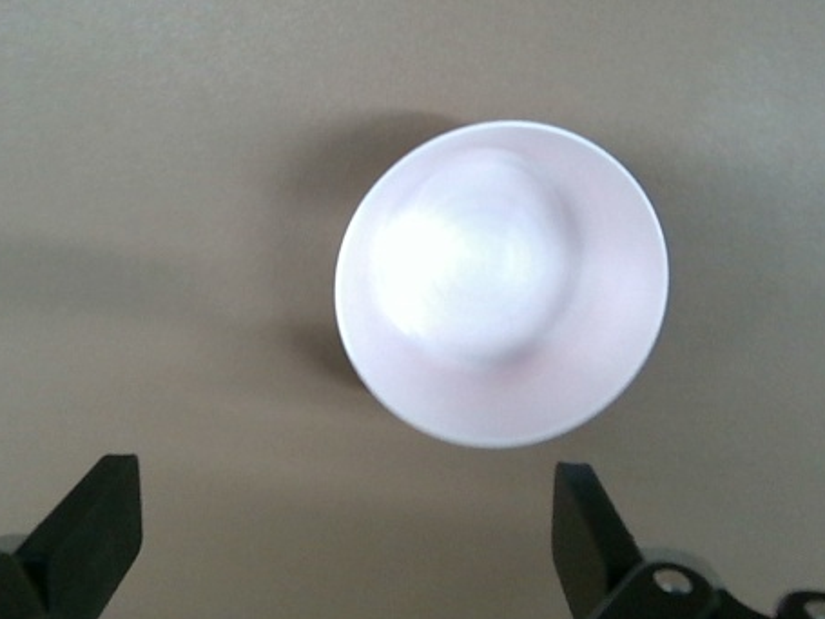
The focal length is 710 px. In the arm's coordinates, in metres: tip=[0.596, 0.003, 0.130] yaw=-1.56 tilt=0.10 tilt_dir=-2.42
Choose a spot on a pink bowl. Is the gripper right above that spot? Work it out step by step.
Pink bowl: pixel (499, 282)
Spot straight below the gripper: (347, 369)
Offset right in the image ≈ 0.065 m
Offset up in the image ≈ 0.019 m
Image right, in the arm's axes = (cos(yaw), sin(yaw)) = (cos(-1.56), sin(-1.56)) = (0.011, -1.000)
Image up, in the arm's axes = (-sin(yaw), cos(yaw)) = (1.000, 0.011)
Move = offset right · image right + offset up · image up = 0.065 · (0.011, -1.000) + 0.019 · (1.000, 0.011) = (0.020, -0.065) m
New position = tip + move = (0.596, 0.003) + (0.020, -0.065) = (0.616, -0.062) m
Distance to move = √(0.020² + (-0.065)²) = 0.068 m
Lined up (within 0.02 m)? 0.068 ≥ 0.02, so no
